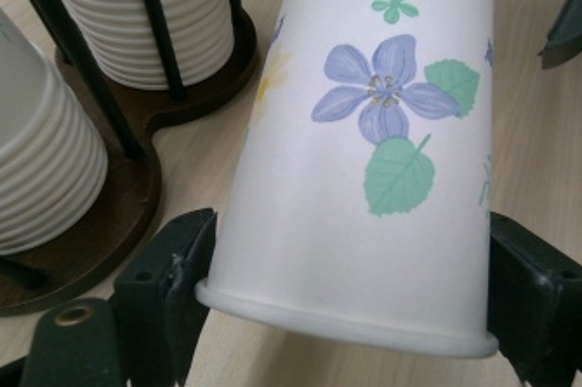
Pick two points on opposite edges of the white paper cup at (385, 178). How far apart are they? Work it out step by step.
Physical span ≈ 4.7 cm
Edges: (235, 178), (489, 178)
Apparent span = 489 - 235 = 254 px
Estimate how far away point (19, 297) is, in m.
0.14
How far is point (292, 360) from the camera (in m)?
0.14
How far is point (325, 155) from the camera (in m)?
0.06
